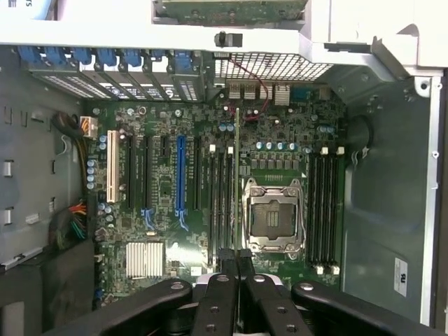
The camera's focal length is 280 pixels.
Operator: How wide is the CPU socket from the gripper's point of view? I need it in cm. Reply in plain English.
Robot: The width of the CPU socket is 7.4 cm.
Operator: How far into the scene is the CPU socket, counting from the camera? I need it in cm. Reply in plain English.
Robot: Along the camera's viewing axis, the CPU socket is 34.7 cm out.
